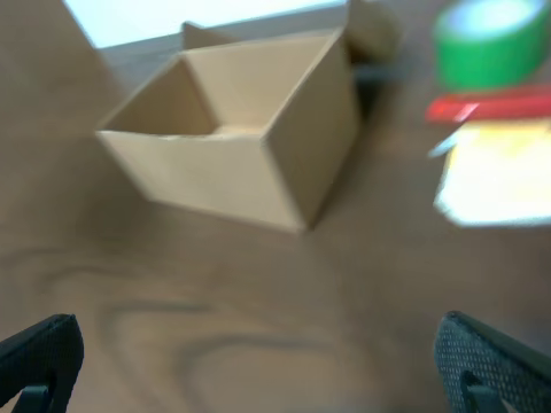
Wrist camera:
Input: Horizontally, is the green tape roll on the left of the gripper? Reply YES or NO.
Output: NO.
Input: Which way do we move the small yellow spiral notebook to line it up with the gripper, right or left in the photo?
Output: left
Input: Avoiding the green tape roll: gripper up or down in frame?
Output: down
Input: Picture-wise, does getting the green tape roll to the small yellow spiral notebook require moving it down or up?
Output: down
